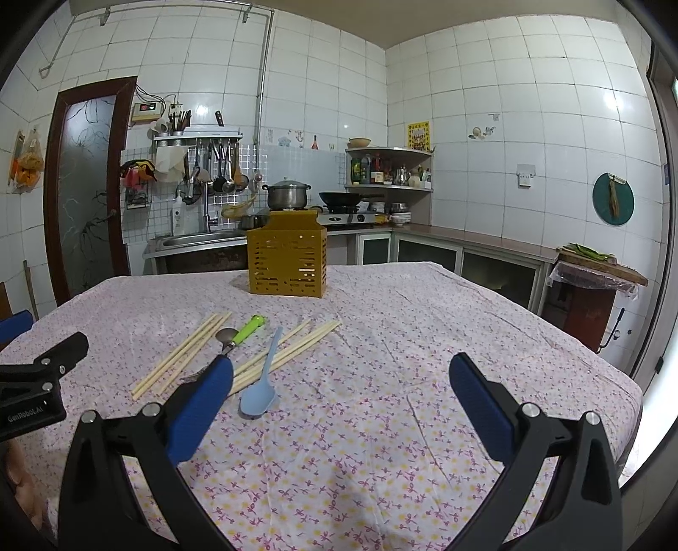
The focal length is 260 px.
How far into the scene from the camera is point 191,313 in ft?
1.340

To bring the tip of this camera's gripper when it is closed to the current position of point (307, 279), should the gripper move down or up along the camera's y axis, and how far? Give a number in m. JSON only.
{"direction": "up", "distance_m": 0.034}

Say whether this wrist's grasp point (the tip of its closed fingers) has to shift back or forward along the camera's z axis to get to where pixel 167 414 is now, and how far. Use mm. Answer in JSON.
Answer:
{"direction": "back", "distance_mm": 69}

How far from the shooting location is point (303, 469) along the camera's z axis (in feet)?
0.516

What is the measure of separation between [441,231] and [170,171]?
1.808m

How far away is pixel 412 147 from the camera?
2.139 m

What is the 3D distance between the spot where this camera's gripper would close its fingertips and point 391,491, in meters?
0.121

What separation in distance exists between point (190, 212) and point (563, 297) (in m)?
2.472

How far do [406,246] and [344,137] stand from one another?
1127 mm

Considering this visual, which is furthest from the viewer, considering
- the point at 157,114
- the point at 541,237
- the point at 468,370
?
the point at 541,237

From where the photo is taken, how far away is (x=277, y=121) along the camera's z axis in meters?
1.646

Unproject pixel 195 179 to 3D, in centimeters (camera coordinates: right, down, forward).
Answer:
(-78.9, -54.5, 119.5)

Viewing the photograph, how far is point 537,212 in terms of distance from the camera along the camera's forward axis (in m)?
1.390

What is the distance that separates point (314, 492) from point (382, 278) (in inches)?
20.56

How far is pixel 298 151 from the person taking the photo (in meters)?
1.815

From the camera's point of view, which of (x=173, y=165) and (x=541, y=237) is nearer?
(x=173, y=165)

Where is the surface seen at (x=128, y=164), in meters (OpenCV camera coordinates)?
(-1.209, -0.655, 1.014)

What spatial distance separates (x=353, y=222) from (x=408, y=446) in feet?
5.087

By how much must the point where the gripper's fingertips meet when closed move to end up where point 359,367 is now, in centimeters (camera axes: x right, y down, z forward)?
(2.3, 6.7, 16.2)

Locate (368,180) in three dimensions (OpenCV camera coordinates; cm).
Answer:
(24.6, -82.3, 207.9)

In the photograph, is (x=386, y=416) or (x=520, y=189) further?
(x=520, y=189)

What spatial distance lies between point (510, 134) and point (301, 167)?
1.637 metres

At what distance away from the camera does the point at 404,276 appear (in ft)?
2.081

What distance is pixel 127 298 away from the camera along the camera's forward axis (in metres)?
0.451

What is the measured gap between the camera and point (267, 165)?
5.580 ft

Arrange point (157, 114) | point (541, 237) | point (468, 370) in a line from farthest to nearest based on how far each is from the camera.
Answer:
point (541, 237), point (157, 114), point (468, 370)

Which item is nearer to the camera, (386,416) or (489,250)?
(386,416)
